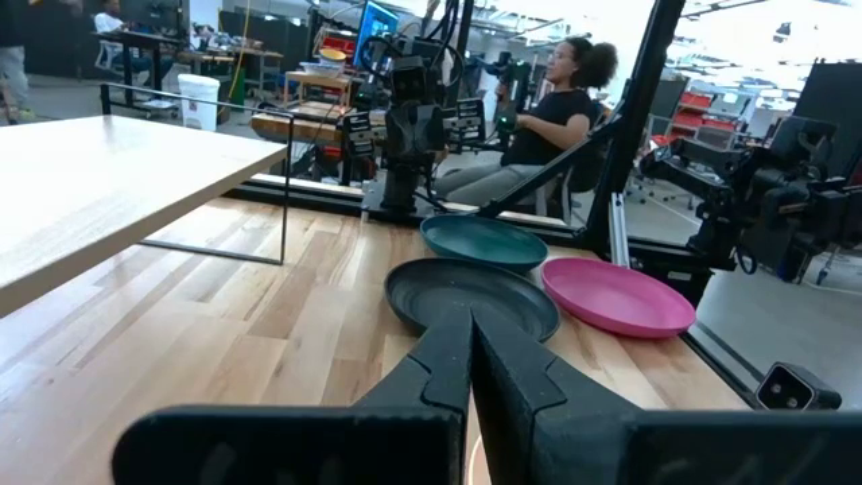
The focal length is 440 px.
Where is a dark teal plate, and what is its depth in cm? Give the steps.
Position in the image: (480, 240)
Edges: (420, 227), (548, 255)
Apparent span = √((548 − 420)² + (255 − 227)²) = 131 px
Real span ≈ 20.0 cm
Depth = focal length × real span ÷ apparent span = 440 × 20.0 ÷ 131 = 67.2 cm
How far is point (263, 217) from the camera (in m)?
0.679
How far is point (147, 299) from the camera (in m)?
0.424
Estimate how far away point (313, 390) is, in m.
0.349
